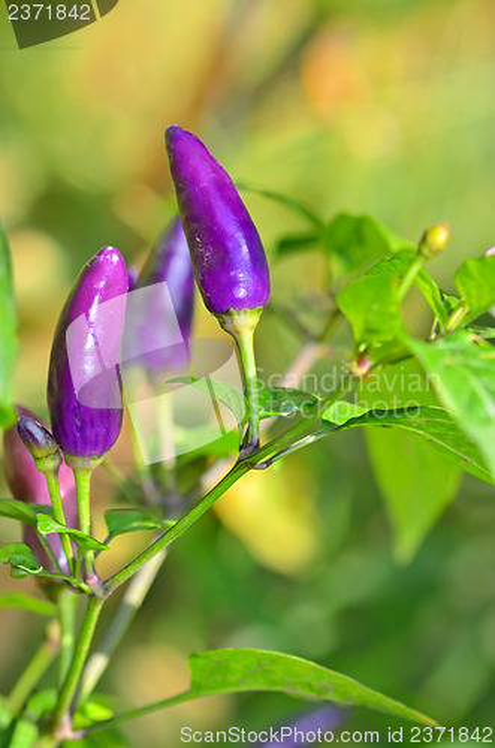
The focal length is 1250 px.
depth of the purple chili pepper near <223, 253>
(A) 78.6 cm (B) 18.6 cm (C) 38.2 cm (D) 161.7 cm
B
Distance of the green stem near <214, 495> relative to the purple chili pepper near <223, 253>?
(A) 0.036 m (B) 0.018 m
A
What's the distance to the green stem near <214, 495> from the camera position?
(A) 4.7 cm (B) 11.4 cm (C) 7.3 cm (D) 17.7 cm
D
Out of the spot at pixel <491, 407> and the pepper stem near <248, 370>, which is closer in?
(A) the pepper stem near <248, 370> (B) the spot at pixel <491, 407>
B
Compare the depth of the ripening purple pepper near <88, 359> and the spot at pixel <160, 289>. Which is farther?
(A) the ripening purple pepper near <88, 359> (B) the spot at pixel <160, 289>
B
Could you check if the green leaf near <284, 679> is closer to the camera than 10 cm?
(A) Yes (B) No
B
